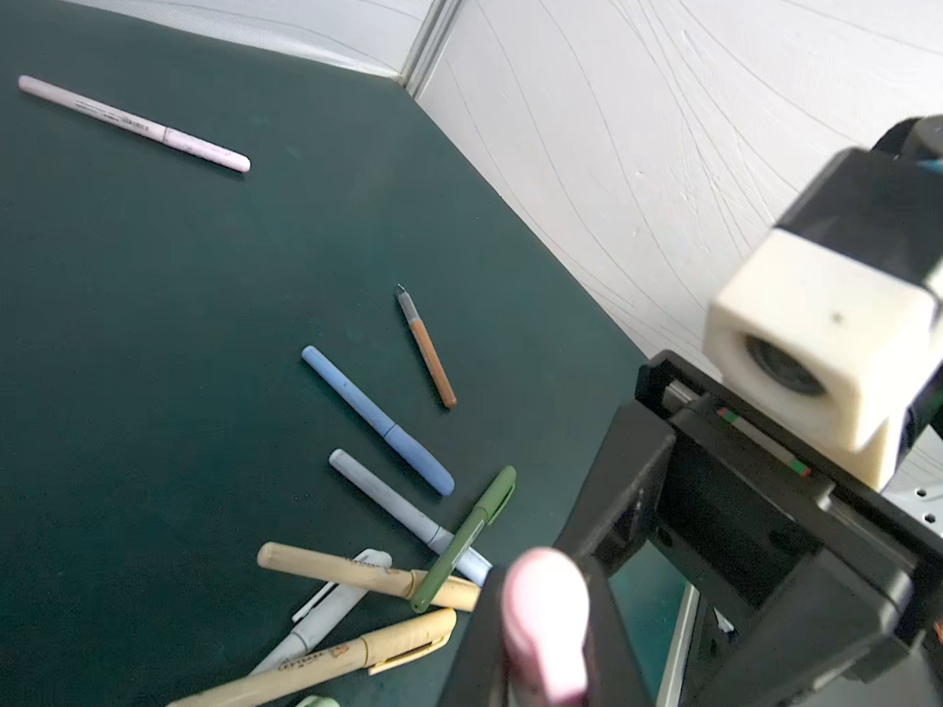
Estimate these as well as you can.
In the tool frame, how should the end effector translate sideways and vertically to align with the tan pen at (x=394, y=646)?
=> 7 centimetres to the left, 15 centimetres down
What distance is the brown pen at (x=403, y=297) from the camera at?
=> 42 centimetres
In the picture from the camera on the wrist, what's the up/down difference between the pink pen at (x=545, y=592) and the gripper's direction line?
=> 2 centimetres up
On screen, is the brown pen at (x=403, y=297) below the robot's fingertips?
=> no
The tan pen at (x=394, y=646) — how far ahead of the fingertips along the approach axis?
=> 8 centimetres
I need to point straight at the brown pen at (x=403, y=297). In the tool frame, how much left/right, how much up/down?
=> 11 centimetres to the left, 7 centimetres down
